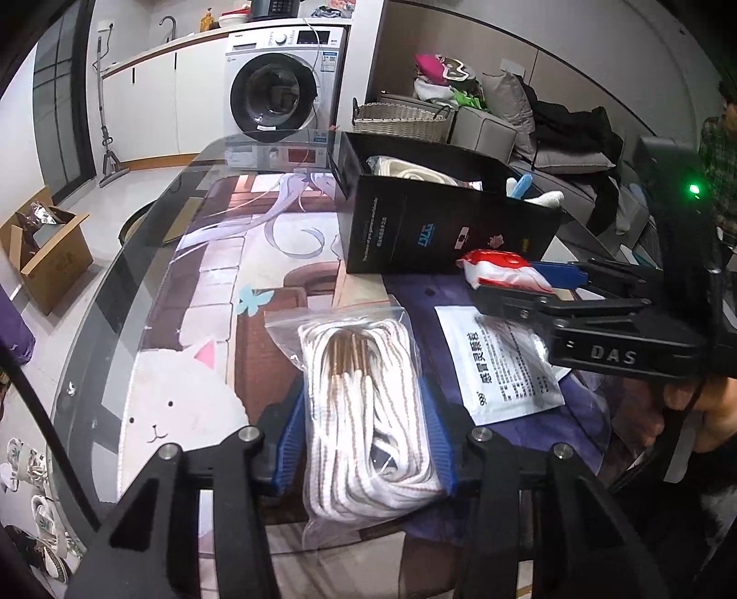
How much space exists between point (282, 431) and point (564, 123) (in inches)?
66.18

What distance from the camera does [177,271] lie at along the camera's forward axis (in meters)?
0.177

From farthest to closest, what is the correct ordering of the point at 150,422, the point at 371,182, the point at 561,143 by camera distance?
the point at 561,143, the point at 371,182, the point at 150,422

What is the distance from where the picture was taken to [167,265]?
0.180m

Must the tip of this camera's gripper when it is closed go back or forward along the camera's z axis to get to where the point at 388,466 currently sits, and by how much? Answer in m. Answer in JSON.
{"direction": "back", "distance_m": 0.036}

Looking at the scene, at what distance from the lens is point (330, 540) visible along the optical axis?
0.280 ft

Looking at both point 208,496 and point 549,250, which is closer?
point 208,496

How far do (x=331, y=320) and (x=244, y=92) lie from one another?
1510 mm

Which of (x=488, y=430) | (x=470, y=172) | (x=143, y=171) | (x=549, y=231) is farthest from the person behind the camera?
(x=143, y=171)

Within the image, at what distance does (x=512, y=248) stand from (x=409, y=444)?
0.176m

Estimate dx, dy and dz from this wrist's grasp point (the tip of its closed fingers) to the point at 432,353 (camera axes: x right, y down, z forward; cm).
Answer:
(3.8, -0.7, 3.1)

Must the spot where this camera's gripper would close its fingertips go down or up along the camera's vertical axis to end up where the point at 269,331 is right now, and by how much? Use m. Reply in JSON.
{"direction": "up", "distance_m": 0.021}

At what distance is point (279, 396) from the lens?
130mm

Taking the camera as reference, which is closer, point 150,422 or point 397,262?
point 150,422

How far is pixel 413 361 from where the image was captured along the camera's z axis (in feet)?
0.416

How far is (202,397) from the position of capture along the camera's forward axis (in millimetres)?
120

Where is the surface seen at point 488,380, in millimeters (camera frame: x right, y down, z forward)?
(68, 42, 146)

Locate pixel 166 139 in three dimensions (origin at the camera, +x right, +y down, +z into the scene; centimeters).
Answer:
(-130.0, -108.2, 124.8)

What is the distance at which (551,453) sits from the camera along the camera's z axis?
0.063 m

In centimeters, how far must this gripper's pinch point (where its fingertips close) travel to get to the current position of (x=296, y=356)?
3.9

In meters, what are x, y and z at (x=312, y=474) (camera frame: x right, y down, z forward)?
(-0.020, 0.062, 0.090)

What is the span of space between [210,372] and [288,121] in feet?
4.475

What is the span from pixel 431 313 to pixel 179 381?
158mm

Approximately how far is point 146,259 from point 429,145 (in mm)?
278

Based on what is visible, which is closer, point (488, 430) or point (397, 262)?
point (488, 430)

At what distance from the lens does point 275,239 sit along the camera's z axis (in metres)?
0.216

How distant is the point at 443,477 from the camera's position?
7.3 centimetres
